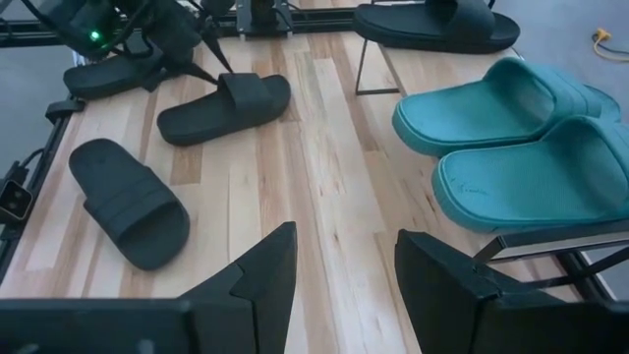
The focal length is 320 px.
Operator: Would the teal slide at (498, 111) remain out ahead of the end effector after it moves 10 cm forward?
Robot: yep
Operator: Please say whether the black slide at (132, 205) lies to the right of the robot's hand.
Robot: nope
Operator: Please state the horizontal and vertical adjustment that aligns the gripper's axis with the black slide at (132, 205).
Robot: 24.2 cm to the left; 11.6 cm down
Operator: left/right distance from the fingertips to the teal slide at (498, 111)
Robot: 19.2 cm to the right
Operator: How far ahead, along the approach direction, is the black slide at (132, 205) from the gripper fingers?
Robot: 26.5 cm
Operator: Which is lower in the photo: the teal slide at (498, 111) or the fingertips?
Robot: the fingertips
